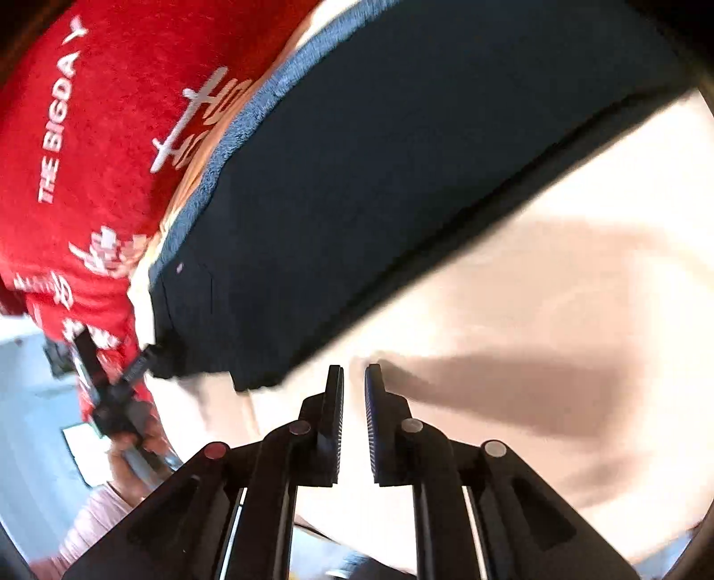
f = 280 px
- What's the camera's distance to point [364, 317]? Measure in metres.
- 0.145 m
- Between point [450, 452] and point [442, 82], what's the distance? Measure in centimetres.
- 13.4 cm
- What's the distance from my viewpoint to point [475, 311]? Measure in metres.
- 0.113 m
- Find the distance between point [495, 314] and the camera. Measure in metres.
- 0.108 m
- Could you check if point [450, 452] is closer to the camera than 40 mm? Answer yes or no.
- no
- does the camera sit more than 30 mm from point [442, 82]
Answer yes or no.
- yes
